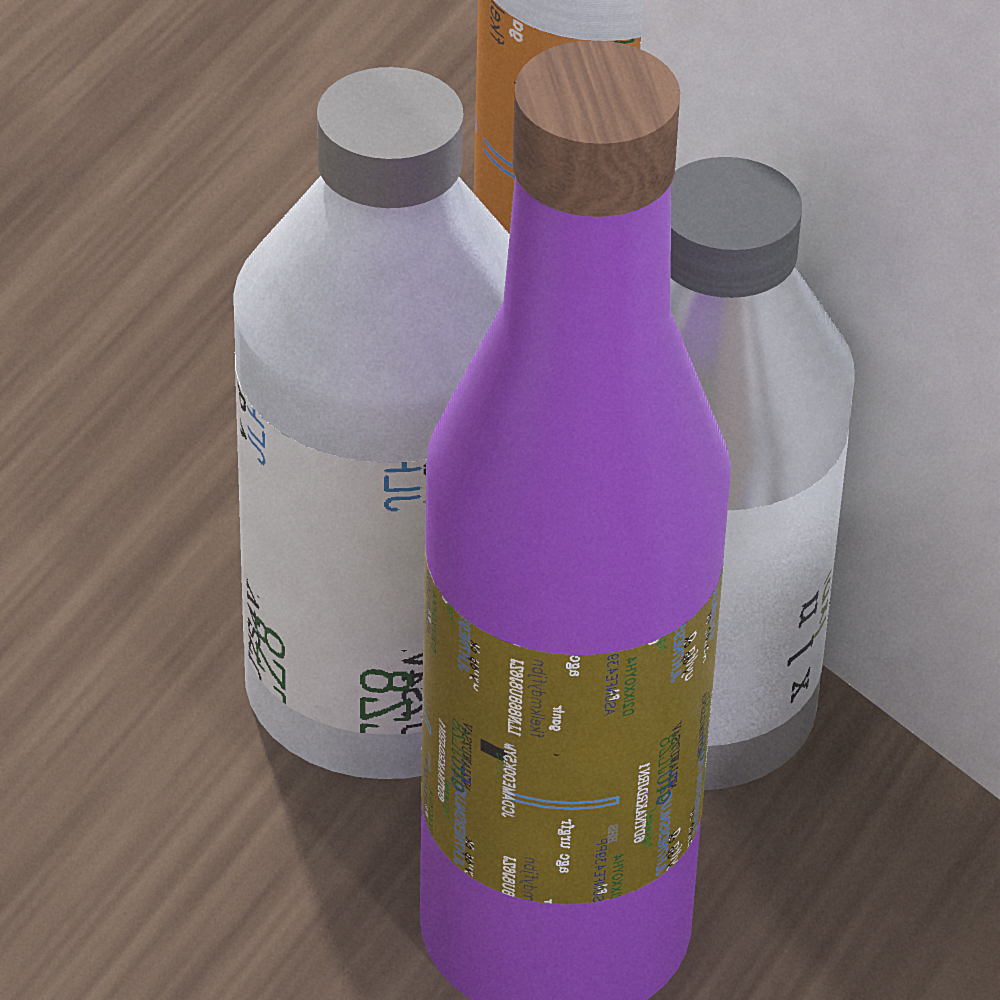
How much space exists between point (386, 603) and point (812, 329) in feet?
0.36

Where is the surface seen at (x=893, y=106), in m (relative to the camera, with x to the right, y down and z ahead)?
(0.081, -0.081, 0.829)

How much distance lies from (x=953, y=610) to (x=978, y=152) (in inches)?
4.92

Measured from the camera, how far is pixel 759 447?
33.30 inches

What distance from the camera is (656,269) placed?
29.40 inches

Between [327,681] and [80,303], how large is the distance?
0.577 ft

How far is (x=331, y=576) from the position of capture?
87.5 cm

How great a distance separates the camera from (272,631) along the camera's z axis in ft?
2.96

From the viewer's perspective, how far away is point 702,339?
33.05 inches

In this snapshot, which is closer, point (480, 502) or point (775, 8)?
point (480, 502)

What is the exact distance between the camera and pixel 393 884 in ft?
2.94

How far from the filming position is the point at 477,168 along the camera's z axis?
100.6cm

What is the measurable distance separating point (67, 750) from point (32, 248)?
0.18 meters

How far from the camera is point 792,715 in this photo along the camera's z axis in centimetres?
91.4

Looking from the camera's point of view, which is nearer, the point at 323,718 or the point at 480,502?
the point at 480,502

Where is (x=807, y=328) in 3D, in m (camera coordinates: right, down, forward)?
(0.065, -0.036, 0.849)

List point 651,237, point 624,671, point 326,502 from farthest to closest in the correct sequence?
1. point 326,502
2. point 624,671
3. point 651,237
